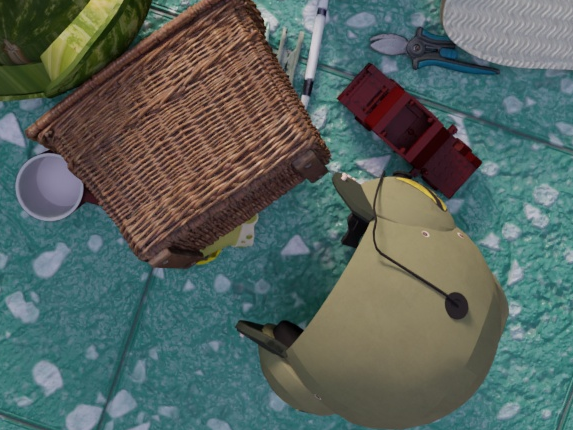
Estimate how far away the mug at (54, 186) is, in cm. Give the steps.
Endpoints: (26, 161), (69, 215)
True span ≈ 7.6 cm
Span in the image = sqrt((69 - 26)^2 + (215 - 161)^2) = 69 px
Focal length ≈ 920 px
Depth = focal length * true span / span in the image = 920 * 7.6 / 69 = 101.3 cm
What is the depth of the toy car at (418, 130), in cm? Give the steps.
Endpoints: (354, 78), (468, 180)
True span ≈ 16.9 cm
Span in the image = sqrt((468 - 354)^2 + (180 - 78)^2) = 153 px
Depth = focal length * true span / span in the image = 920 * 16.9 / 153 = 101.6 cm
